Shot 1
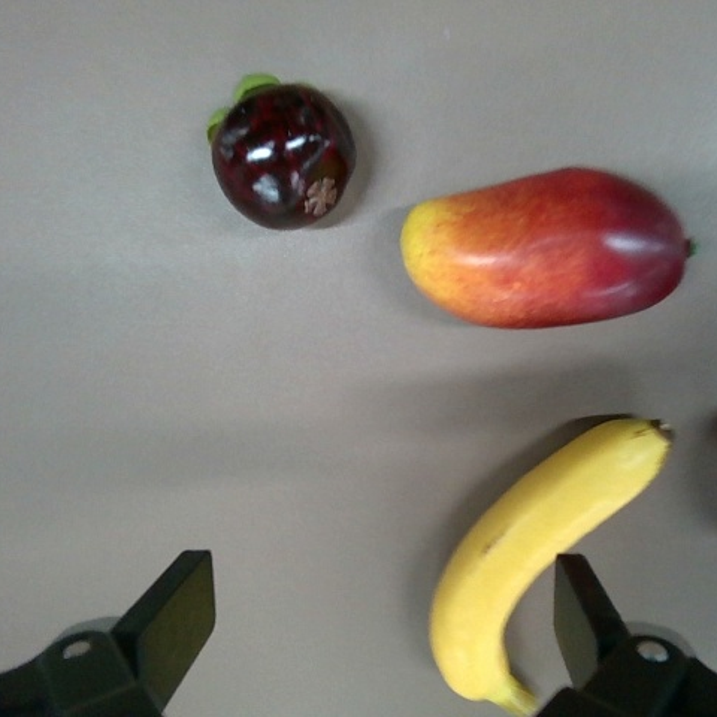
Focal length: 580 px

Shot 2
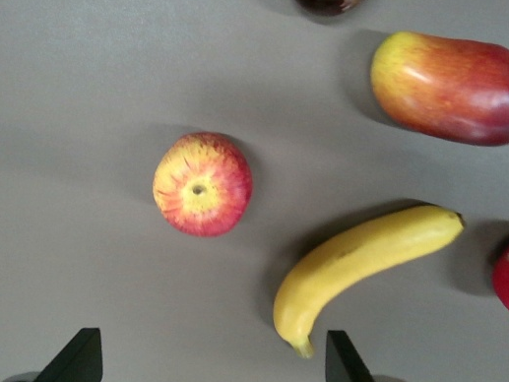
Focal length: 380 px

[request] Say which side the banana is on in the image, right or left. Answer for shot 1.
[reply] Right.
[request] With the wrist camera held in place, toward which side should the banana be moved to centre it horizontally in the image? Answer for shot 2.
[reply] Left.
